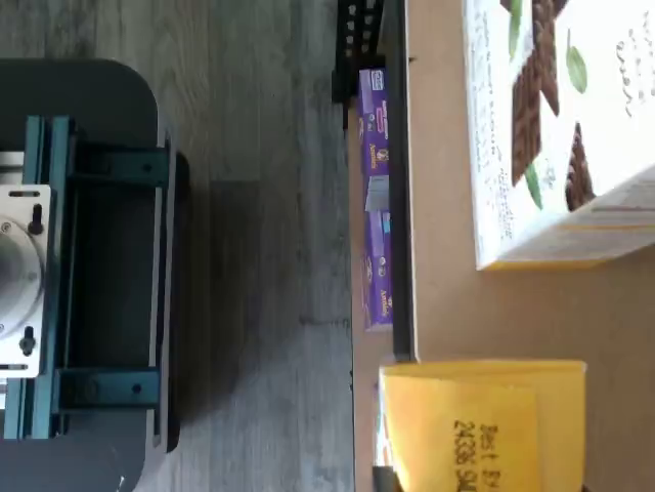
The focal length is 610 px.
Does the taller white box appear closer to the camera than the spot at (186, 114) in this picture? Write 1 for yes and 0 for no.

1

Based on this photo, what's the distance between the spot at (637, 448) and the spot at (333, 343)? No need to be exact. Say it as you would aloud.

seventy-four centimetres

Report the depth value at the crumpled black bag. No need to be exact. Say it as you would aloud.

can't see any crumpled black bag

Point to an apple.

apple not visible

